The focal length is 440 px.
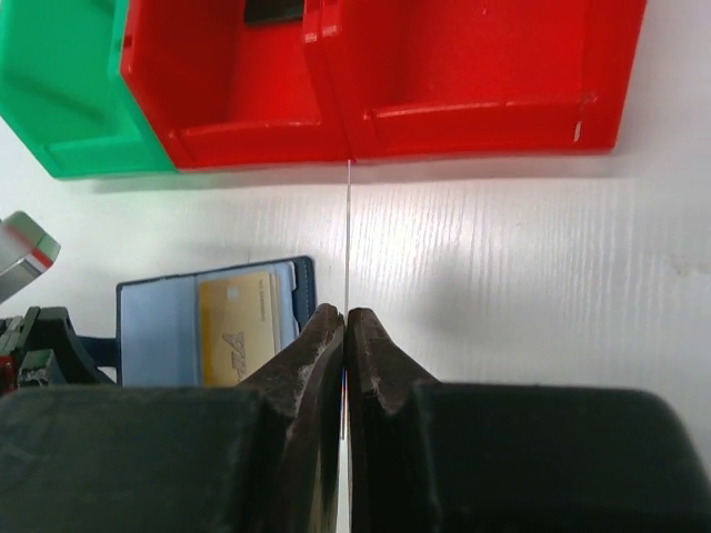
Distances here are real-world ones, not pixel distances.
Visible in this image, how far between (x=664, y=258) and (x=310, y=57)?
0.183 metres

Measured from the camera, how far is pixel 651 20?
0.690 feet

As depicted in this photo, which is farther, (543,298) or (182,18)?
(182,18)

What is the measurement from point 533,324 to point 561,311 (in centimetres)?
1.4

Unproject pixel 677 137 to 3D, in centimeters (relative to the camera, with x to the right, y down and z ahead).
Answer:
(15.1, -5.9, 20.0)

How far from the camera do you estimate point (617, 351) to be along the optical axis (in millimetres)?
199

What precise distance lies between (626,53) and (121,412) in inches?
7.63

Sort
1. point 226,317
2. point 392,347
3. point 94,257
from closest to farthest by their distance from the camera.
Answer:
point 392,347, point 226,317, point 94,257

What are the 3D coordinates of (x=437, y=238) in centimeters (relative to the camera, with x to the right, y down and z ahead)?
(4.6, -1.4, 23.7)

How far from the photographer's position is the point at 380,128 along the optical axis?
21.1 cm

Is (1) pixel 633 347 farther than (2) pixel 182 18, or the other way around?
(2) pixel 182 18

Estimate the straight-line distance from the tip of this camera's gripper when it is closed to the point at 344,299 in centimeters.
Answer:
10.3

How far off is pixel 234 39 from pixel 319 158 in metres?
0.132

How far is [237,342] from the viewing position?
0.267 m

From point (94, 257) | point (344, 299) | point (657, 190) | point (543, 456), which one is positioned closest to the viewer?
point (543, 456)

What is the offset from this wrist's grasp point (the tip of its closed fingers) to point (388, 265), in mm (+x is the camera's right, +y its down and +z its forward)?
(22, -17, 96)

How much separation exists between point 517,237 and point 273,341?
0.485ft

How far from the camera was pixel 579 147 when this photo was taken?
188 millimetres

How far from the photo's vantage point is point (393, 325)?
24.0 cm

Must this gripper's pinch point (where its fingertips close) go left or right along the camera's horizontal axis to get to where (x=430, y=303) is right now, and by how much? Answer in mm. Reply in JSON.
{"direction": "right", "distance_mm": 44}

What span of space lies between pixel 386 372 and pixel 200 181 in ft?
0.844

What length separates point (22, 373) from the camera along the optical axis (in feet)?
0.610

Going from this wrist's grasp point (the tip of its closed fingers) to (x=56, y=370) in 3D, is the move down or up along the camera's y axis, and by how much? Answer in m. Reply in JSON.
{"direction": "down", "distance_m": 0.031}

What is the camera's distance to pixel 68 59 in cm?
31.4

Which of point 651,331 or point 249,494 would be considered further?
point 651,331

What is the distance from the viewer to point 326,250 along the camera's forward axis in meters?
0.261

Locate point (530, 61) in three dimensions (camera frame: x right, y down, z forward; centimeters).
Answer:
(9.3, -10.5, 22.5)
